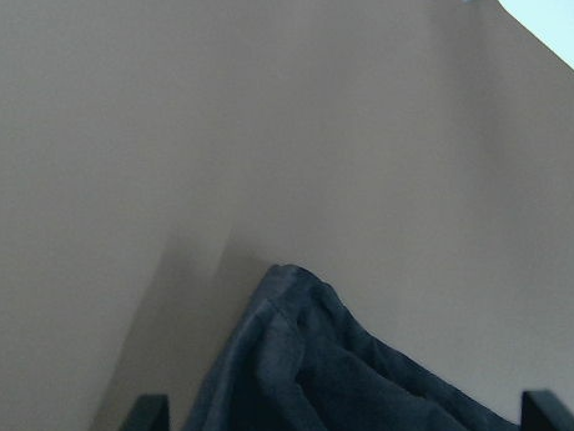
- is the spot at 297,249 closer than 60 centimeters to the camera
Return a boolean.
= True
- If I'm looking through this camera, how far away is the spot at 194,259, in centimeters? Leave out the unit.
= 31.0
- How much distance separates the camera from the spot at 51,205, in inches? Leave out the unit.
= 10.8
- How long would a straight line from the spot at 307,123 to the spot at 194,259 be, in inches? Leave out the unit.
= 5.0
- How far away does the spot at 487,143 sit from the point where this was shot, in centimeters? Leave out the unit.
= 49.1
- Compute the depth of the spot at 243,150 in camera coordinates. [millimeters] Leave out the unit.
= 347
